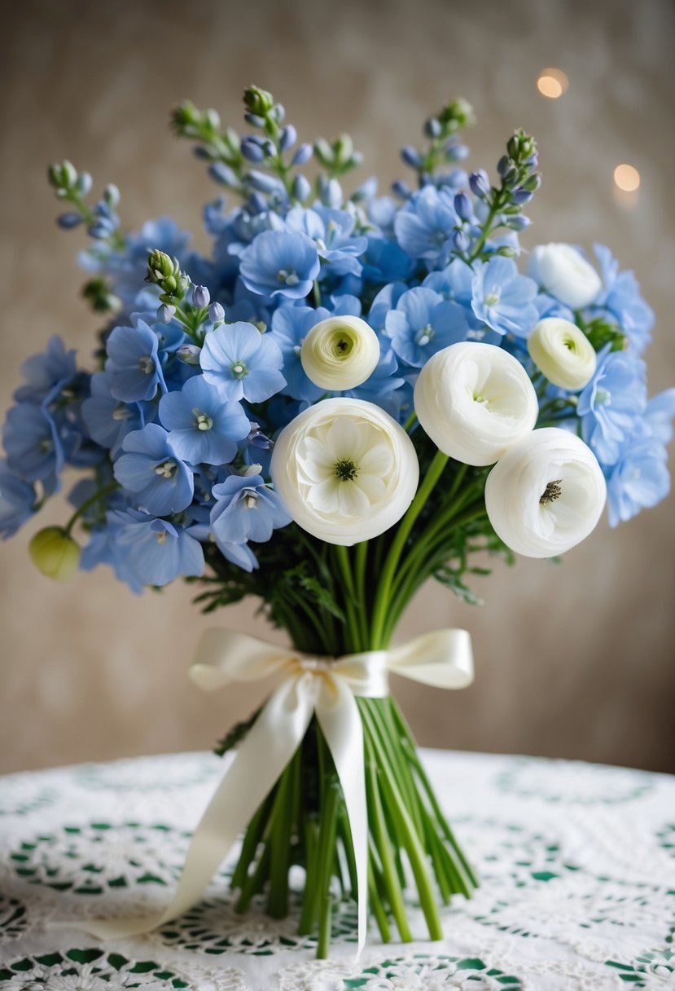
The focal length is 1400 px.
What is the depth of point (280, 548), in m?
0.669
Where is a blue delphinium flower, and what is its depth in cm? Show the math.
Pixel: (611, 403)
Edge pixels: (601, 462), (623, 351)
Apparent size = sqrt((623 - 601)^2 + (462 - 351)^2) = 113 px
Physical size ≈ 5.3 cm
Depth = focal length * physical size / apparent size = 1400 * 5.3 / 113 = 65.7 cm
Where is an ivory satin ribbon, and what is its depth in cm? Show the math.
Pixel: (287, 737)
Edge pixels: (103, 939), (444, 629)
Apparent size = sqrt((444 - 103)^2 + (939 - 629)^2) = 461 px
Physical size ≈ 22.4 cm
Depth = focal length * physical size / apparent size = 1400 * 22.4 / 461 = 68.0 cm
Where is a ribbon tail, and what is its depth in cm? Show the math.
Pixel: (349, 778)
Edge pixels: (335, 677), (357, 958)
Apparent size = sqrt((357 - 335)^2 + (958 - 677)^2) = 282 px
Physical size ≈ 13.3 cm
Depth = focal length * physical size / apparent size = 1400 * 13.3 / 282 = 66.0 cm
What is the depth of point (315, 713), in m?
0.691
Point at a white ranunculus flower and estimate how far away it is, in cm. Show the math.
Pixel: (345, 471)
Edge pixels: (284, 427), (403, 513)
Apparent size = sqrt((403 - 284)^2 + (513 - 427)^2) = 147 px
Physical size ≈ 6.1 cm
Depth = focal length * physical size / apparent size = 1400 * 6.1 / 147 = 58.1 cm
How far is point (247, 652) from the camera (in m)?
0.706
